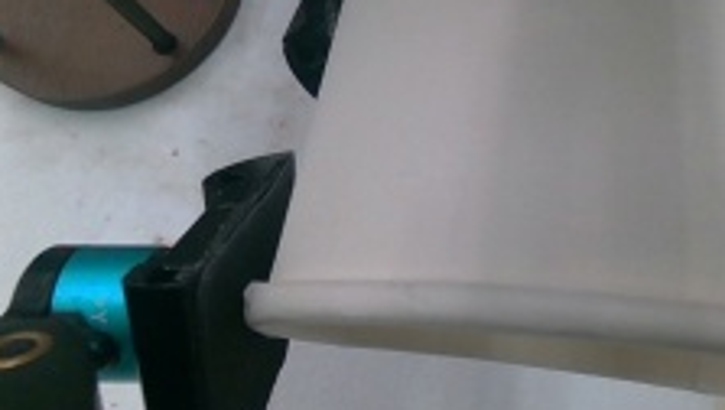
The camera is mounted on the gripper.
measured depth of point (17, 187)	26.5 cm
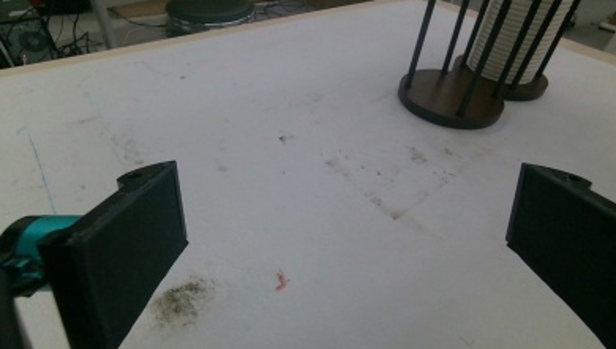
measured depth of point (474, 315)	18.8 cm
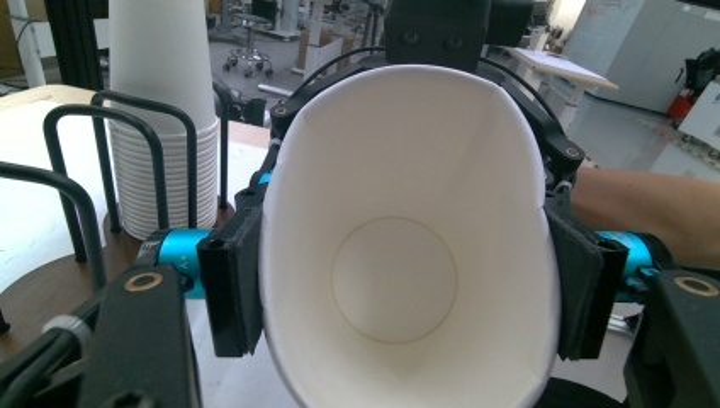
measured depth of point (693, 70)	369.8 cm
